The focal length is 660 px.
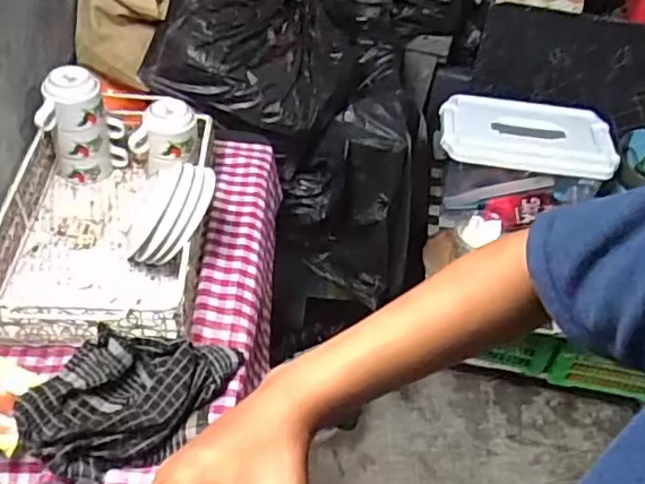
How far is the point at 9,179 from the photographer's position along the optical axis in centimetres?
94.9

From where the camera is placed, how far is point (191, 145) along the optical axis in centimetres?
101.9

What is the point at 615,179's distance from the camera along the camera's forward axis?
153.3 centimetres

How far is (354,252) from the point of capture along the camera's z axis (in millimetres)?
1393

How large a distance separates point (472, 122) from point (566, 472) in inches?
34.96

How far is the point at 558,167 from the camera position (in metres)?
1.545

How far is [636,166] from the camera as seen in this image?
1.552 metres

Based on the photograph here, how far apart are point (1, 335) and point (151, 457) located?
9.74 inches

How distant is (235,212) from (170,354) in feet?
1.009

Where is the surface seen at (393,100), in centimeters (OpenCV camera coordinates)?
(14.3, -28.8, 133.6)

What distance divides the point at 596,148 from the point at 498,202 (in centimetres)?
27.3

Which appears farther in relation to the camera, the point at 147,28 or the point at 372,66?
the point at 372,66

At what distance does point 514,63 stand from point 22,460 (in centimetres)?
143.3

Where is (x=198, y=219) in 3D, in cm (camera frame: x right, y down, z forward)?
(-17.1, -3.0, 90.9)

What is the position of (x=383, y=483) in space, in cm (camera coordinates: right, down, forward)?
(14.2, 56.7, 154.4)

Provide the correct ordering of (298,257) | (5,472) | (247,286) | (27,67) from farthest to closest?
(298,257)
(27,67)
(247,286)
(5,472)

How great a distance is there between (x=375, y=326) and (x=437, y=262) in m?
1.075

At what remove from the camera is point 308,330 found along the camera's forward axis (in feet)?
5.176

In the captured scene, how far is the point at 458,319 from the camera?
1.467 ft

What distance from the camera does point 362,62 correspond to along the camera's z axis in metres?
1.459

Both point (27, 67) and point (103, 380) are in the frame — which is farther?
point (27, 67)

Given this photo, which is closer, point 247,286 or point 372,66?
point 247,286

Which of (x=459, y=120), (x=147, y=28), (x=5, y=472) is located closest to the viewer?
(x=5, y=472)
